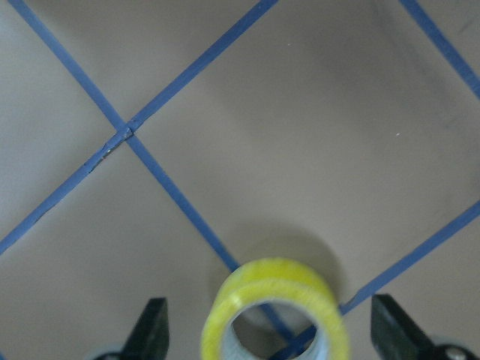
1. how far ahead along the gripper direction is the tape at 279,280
92 mm
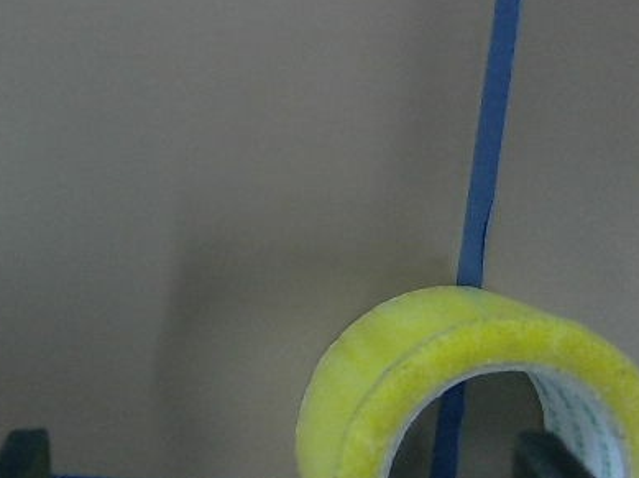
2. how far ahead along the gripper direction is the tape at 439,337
71 mm
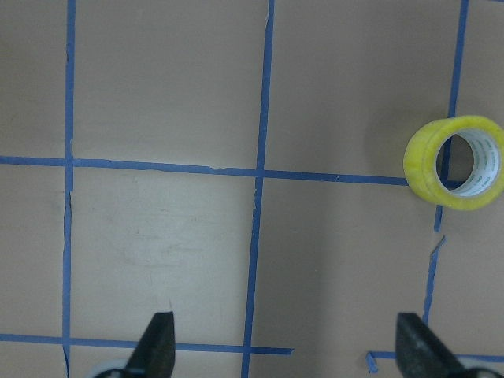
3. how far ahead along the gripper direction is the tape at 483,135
286 mm
